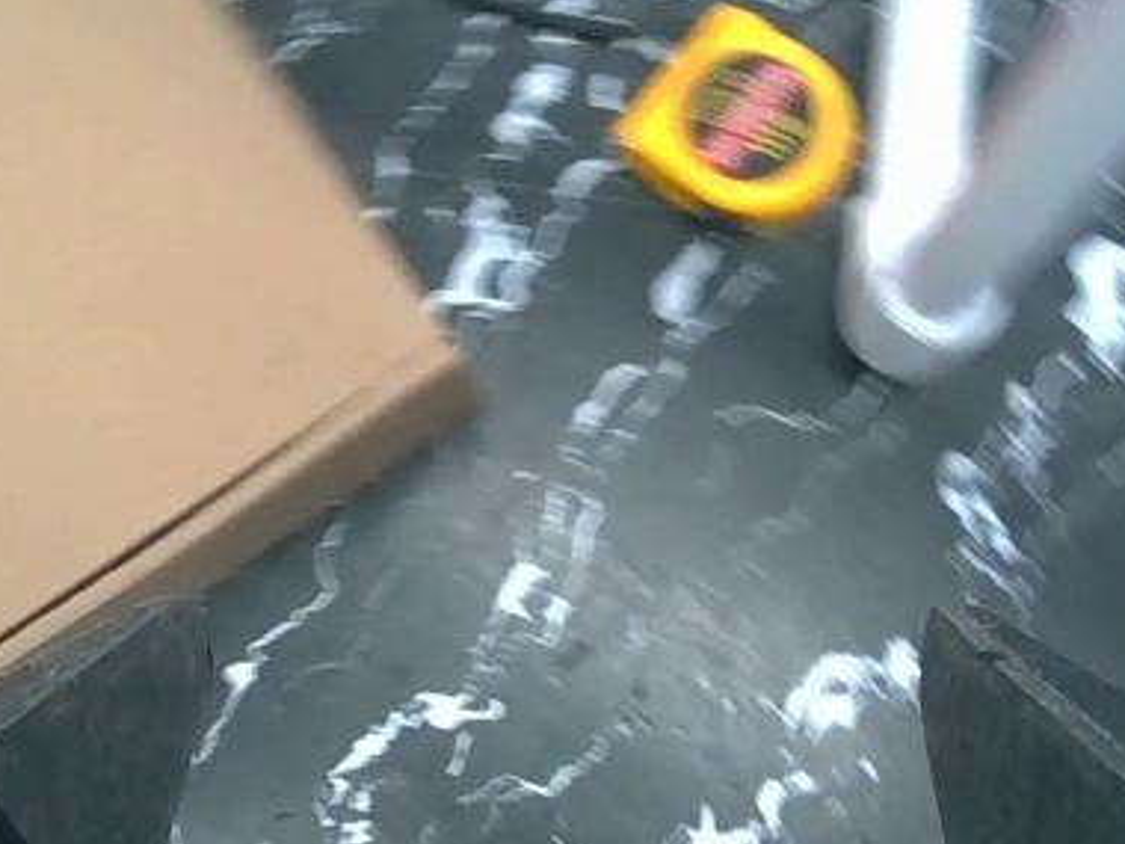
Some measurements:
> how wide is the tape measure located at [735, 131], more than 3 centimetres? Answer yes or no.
yes
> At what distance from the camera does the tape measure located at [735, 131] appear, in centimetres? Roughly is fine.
37
